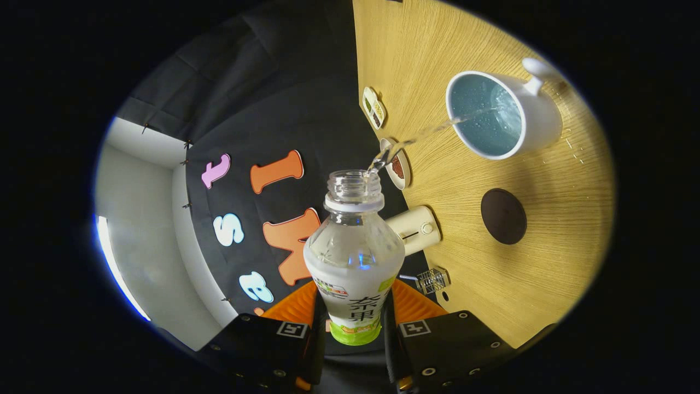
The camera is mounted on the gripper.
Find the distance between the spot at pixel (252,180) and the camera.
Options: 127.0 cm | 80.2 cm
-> 80.2 cm
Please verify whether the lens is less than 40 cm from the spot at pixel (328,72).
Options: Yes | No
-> No
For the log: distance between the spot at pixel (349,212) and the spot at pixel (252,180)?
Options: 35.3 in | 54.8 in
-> 35.3 in
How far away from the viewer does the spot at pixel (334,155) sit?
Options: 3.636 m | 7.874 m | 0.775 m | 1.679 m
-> 0.775 m
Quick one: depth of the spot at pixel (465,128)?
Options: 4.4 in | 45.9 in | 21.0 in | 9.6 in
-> 4.4 in
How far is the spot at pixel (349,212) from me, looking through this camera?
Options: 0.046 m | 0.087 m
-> 0.087 m
